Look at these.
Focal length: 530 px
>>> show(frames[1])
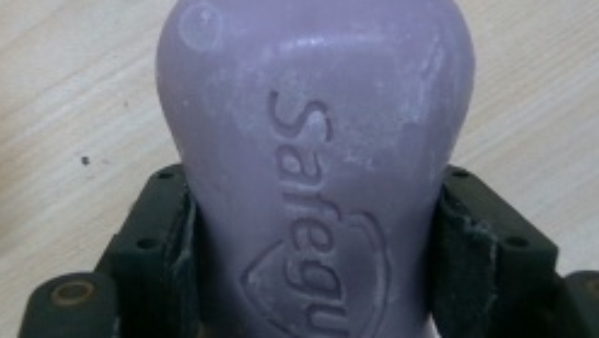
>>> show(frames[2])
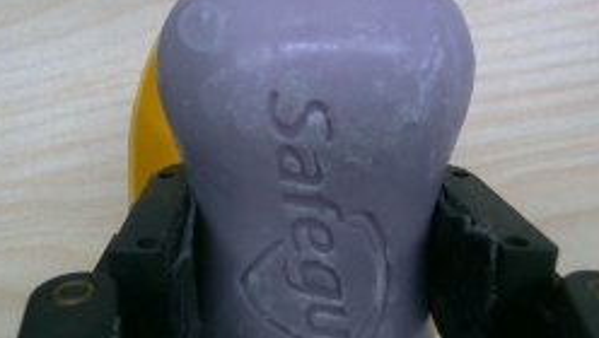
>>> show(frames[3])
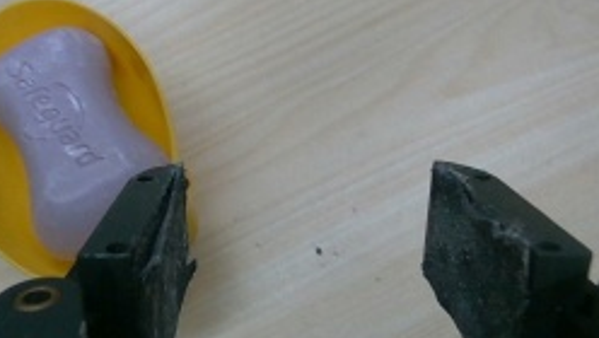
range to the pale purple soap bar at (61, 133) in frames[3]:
7 inches.
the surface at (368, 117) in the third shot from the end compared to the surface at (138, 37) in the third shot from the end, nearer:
The surface at (368, 117) in the third shot from the end.
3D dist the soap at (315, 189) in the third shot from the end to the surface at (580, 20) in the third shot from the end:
6 inches.
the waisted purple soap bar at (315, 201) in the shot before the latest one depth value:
3 inches.
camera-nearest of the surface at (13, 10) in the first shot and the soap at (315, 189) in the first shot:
The soap at (315, 189) in the first shot.
